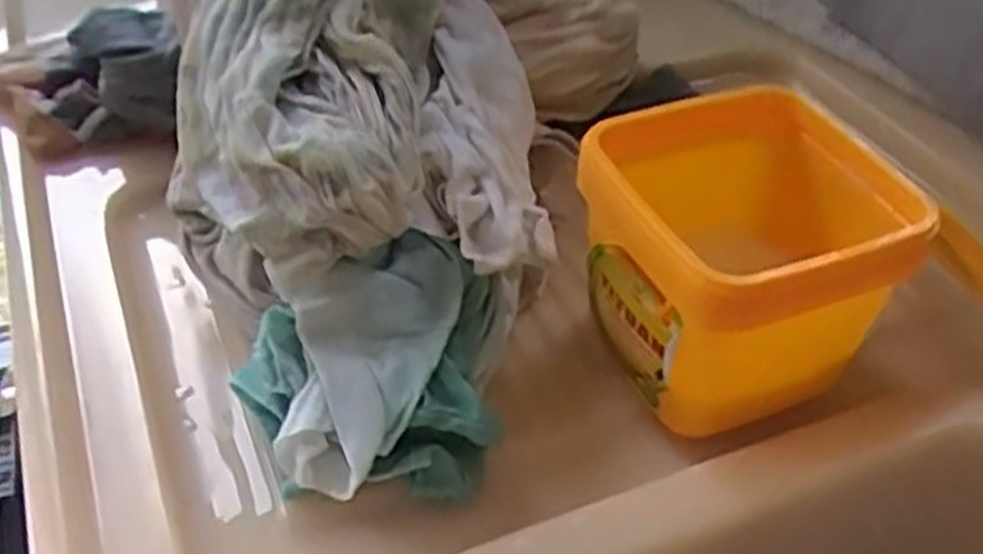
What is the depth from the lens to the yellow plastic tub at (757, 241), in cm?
43.1
